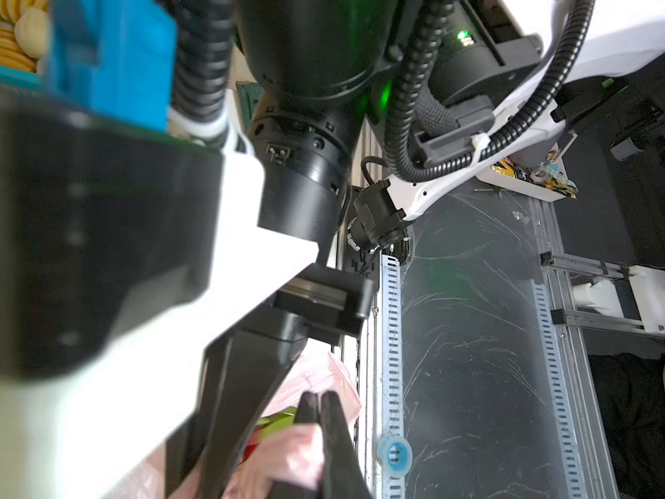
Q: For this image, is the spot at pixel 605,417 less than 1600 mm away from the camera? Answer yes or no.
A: yes
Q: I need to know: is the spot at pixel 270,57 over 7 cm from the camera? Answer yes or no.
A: yes
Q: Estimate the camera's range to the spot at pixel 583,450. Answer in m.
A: The spot at pixel 583,450 lies at roughly 0.561 m from the camera.
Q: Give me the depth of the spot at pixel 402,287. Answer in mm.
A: The spot at pixel 402,287 is at a depth of 541 mm.
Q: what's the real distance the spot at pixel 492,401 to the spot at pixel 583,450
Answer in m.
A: Going straight from the spot at pixel 492,401 to the spot at pixel 583,450 covers 0.218 m.
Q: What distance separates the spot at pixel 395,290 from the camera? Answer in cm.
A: The spot at pixel 395,290 lies at roughly 53.5 cm from the camera.
